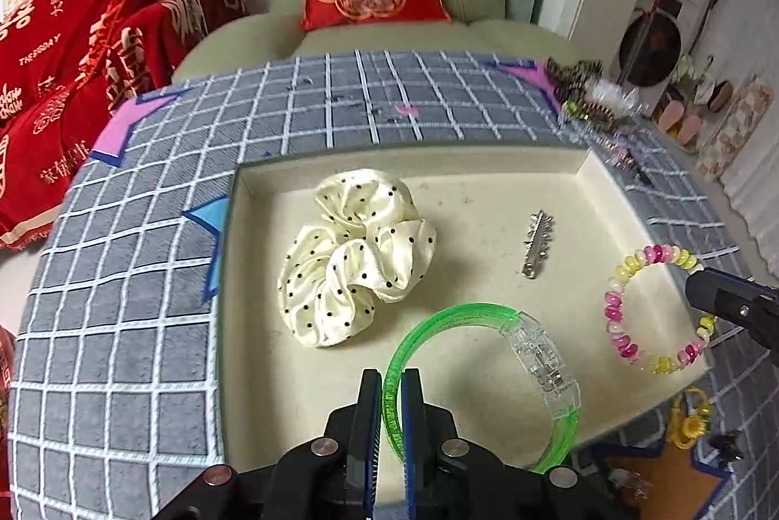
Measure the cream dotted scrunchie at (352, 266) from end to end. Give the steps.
Real span ≈ 9.7 cm
Edge pixels: (316, 347), (396, 178)
Apparent span = sqrt((396 - 316)^2 + (347 - 178)^2) = 187 px
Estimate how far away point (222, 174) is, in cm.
25.2
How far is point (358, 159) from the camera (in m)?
0.228
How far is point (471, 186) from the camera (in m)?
0.252
